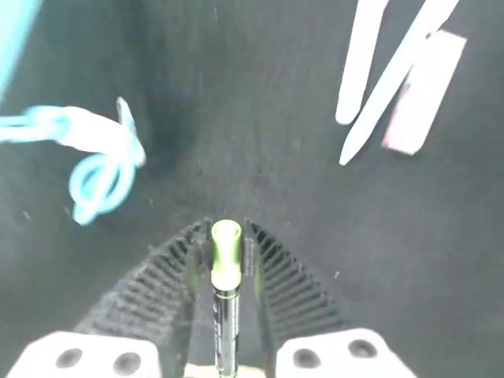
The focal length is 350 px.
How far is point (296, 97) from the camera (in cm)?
20.7
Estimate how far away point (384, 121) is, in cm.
20.9
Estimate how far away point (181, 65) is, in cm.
20.3
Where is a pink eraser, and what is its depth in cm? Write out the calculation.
Pixel: (421, 94)
Edges: (405, 84), (442, 100)
Size in the image = sqrt((442 - 405)^2 + (100 - 84)^2) = 40 px
Actual size: about 2.4 cm
Depth = focal length * actual size / size in the image = 350 * 2.4 / 40 = 21.0 cm
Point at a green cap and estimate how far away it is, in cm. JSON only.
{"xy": [224, 252], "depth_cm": 12.4}
